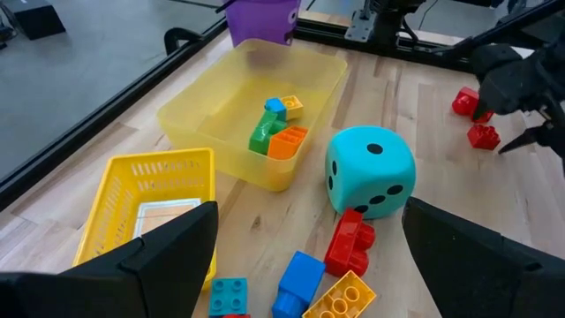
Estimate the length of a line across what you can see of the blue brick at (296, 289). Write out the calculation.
Real span ≈ 3.1 cm
Edges: (280, 281), (312, 297)
Span in pixels = sqrt((312 - 280)^2 + (297 - 281)^2) = 36 px
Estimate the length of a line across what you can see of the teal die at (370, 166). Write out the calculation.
Real span ≈ 10.5 cm
Edges: (370, 126), (370, 218)
Span in pixels = 218 - 126 = 92 px
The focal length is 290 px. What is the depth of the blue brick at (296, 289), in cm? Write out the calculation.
Distance from the camera = focal length * real span / span in pixels = 290 * 3.1 / 36 = 25.0 cm
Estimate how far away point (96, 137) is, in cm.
41.6
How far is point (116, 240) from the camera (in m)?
0.288
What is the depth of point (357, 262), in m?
0.277
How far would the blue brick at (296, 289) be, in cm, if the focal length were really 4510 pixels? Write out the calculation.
Distance from the camera = focal length * real span / span in pixels = 4510 * 3.1 / 36 = 388.4 cm
